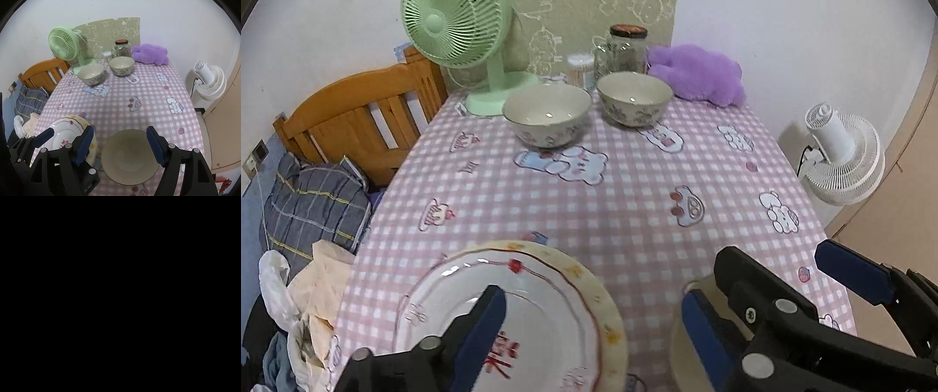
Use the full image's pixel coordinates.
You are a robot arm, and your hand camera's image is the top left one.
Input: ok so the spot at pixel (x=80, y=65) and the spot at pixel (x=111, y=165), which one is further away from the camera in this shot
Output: the spot at pixel (x=80, y=65)
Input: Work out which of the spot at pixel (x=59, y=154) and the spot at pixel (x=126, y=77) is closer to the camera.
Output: the spot at pixel (x=59, y=154)
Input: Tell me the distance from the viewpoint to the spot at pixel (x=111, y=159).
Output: 167 mm
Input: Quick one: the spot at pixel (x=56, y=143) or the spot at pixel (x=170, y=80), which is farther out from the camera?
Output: the spot at pixel (x=170, y=80)
